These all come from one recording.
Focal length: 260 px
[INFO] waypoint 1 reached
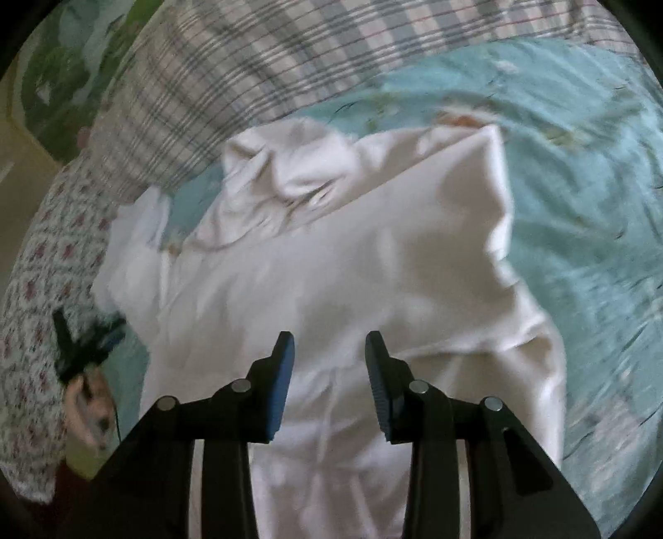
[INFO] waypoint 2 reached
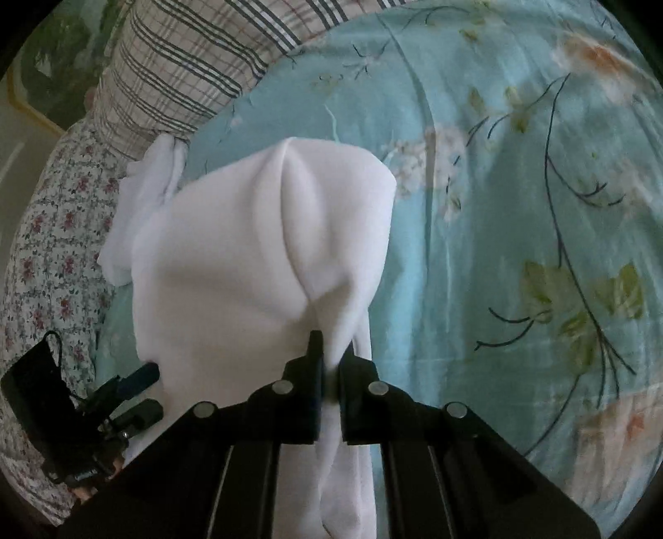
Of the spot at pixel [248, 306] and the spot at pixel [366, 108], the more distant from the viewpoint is the spot at pixel [366, 108].
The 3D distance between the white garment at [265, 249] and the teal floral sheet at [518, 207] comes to 139 mm.
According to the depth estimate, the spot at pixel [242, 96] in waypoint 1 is 357 mm from the camera.
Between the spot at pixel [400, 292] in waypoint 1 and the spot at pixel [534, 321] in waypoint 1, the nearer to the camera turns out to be the spot at pixel [534, 321] in waypoint 1.
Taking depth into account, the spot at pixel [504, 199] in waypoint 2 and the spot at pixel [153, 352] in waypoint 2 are 290 mm apart.
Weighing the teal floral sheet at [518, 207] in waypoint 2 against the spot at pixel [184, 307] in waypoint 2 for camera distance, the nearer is the teal floral sheet at [518, 207] in waypoint 2.
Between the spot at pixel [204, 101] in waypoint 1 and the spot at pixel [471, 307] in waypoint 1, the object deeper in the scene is the spot at pixel [204, 101] in waypoint 1.
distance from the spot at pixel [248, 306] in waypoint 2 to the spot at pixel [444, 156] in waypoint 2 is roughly 157 mm
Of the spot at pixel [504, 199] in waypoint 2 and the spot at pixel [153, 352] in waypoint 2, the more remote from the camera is the spot at pixel [153, 352] in waypoint 2.
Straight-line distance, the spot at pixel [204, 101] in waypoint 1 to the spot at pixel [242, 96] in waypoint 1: 80 mm.
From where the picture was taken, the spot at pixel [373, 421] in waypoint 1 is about 140 mm away.
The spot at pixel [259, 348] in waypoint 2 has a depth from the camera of 126 mm.
